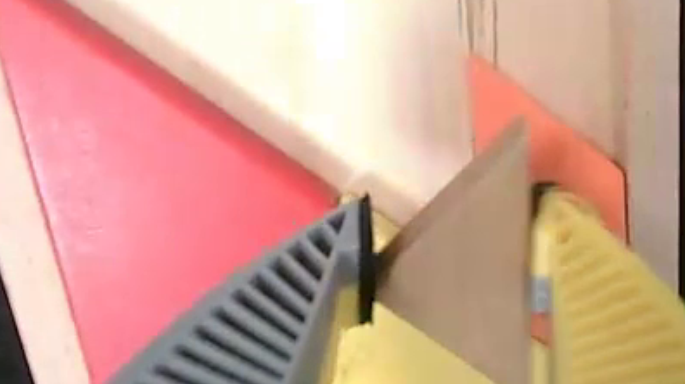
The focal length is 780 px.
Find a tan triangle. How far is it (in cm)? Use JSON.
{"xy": [455, 265], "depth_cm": 12.3}
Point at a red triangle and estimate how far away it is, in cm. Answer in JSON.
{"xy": [163, 196], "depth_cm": 13.4}
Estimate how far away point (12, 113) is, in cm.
12.7
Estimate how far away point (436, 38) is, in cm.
13.8
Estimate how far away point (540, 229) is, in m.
0.122
